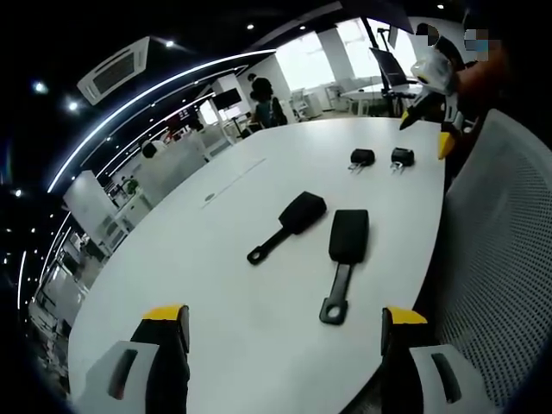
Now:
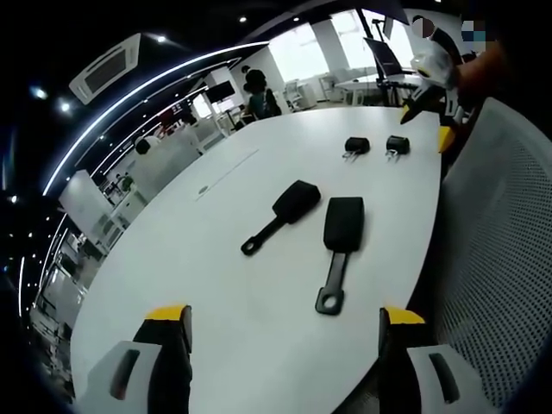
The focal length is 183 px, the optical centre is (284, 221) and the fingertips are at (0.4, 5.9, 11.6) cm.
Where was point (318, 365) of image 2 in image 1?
[321, 372]
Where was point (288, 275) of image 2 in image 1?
[293, 285]
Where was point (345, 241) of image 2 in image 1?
[350, 253]
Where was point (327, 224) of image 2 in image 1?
[332, 236]
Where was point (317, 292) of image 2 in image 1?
[322, 302]
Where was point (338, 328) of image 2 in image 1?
[341, 337]
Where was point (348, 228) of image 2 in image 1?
[353, 240]
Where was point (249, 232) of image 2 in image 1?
[255, 242]
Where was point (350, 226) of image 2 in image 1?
[355, 238]
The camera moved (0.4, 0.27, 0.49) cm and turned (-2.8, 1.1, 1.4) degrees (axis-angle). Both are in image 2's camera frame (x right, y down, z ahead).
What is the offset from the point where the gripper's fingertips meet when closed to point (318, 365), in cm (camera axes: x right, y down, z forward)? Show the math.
Match in image 1: (321, 372)
Lens distortion: too large to triangulate
Depth ~ 13.9 cm
Right of the camera ~ 3.4 cm
Down from the camera ~ 14.4 cm
From the fingertips = (right, down, depth) - fingertips = (3.4, 14.4, 13.9) - (0.4, 5.9, 11.6) = (3.0, 8.5, 2.3) cm
Between the fingers? no
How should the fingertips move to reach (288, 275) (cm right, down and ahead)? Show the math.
Match in image 1: (293, 285)
Lens distortion: small
Without the rotation = (293, 285) rotated by (2.8, -1.1, -1.4) degrees = (291, 275)
Shift in x = 291 - 288 = 3 px, too small to triangulate
Depth ~ 23.0 cm
Right of the camera ~ 0.5 cm
Down from the camera ~ 7.1 cm
From the fingertips = (right, down, depth) - fingertips = (0.5, 7.1, 23.0) - (0.4, 5.9, 11.6) = (0.1, 1.2, 11.4) cm
Between the fingers? no
